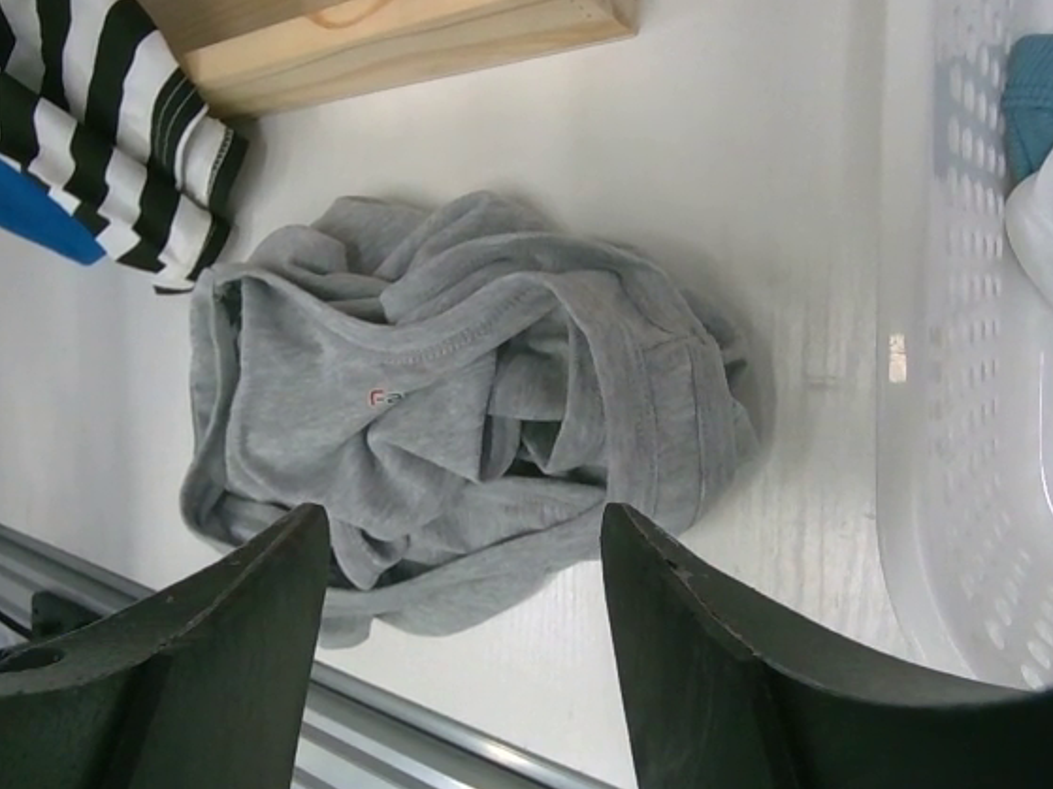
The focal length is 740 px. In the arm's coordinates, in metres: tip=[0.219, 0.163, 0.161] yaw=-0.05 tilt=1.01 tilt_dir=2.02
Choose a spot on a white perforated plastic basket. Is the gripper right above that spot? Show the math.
White perforated plastic basket: at (982, 407)
Where the gripper would land: (660, 470)
Error right in the image ≈ 0.083 m
Error up in the image ≈ 0.021 m
Image right, in the arm's axes = (cos(yaw), sin(yaw)) = (cos(-0.05), sin(-0.05)) = (0.999, -0.050)
Image up, in the arm's axes = (-sin(yaw), cos(yaw)) = (0.050, 0.999)
Move = error right · image right + error up · image up = 0.083 · (0.999, -0.050) + 0.021 · (0.050, 0.999) = (0.084, 0.017) m
New position = tip + move = (0.219, 0.163) + (0.084, 0.017) = (0.303, 0.180) m
Length of the move = √(0.084² + 0.017²) = 0.086 m
Lined up (within 0.02 m)? 0.086 ≥ 0.02, so no
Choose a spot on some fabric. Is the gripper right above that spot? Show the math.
Fabric: at (458, 377)
Where the gripper would land: (660, 470)
Error right in the image ≈ -0.074 m
Error up in the image ≈ 0.028 m
Image right, in the arm's axes = (cos(yaw), sin(yaw)) = (cos(-0.05), sin(-0.05)) = (0.999, -0.050)
Image up, in the arm's axes = (-sin(yaw), cos(yaw)) = (0.050, 0.999)
Move = error right · image right + error up · image up = -0.074 · (0.999, -0.050) + 0.028 · (0.050, 0.999) = (-0.073, 0.032) m
New position = tip + move = (0.219, 0.163) + (-0.073, 0.032) = (0.146, 0.195) m
Length of the move = √((-0.073)² + 0.032²) = 0.080 m
Lined up (within 0.02 m)? 0.080 ≥ 0.02, so no
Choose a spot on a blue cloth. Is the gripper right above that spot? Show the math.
Blue cloth: at (1044, 87)
Where the gripper would land: (660, 470)
Error right in the image ≈ 0.093 m
Error up in the image ≈ 0.102 m
Image right, in the arm's axes = (cos(yaw), sin(yaw)) = (cos(-0.05), sin(-0.05)) = (0.999, -0.050)
Image up, in the arm's axes = (-sin(yaw), cos(yaw)) = (0.050, 0.999)
Move = error right · image right + error up · image up = 0.093 · (0.999, -0.050) + 0.102 · (0.050, 0.999) = (0.098, 0.097) m
New position = tip + move = (0.219, 0.163) + (0.098, 0.097) = (0.317, 0.260) m
Length of the move = √(0.098² + 0.097²) = 0.138 m
Lined up (within 0.02 m)? 0.138 ≥ 0.02, so no
